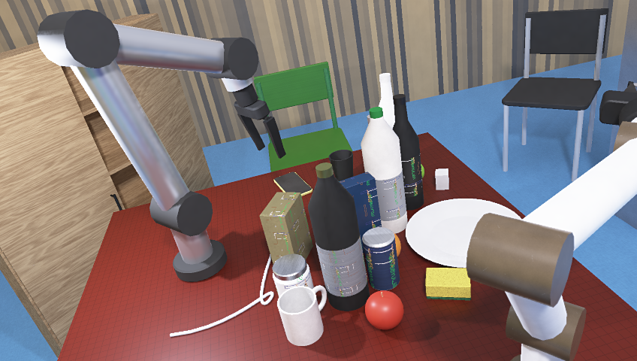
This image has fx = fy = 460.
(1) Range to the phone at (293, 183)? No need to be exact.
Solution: 144 cm
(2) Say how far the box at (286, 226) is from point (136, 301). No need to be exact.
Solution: 41 cm
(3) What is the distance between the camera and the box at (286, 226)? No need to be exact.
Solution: 101 cm
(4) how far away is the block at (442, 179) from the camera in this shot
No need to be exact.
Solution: 125 cm
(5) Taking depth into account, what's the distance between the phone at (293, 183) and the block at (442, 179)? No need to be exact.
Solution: 45 cm
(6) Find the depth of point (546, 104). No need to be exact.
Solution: 249 cm
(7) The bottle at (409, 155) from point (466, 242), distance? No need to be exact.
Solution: 25 cm
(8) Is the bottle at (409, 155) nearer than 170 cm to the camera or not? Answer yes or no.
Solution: yes
